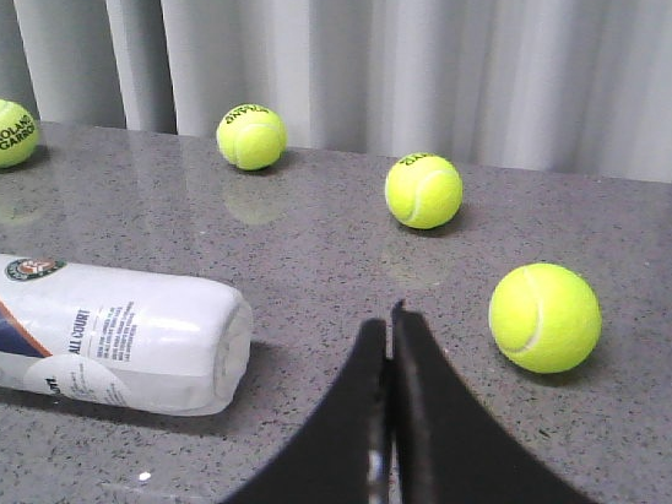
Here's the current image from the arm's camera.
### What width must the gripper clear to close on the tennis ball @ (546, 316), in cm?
6.5 cm

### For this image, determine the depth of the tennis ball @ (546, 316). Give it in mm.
350 mm

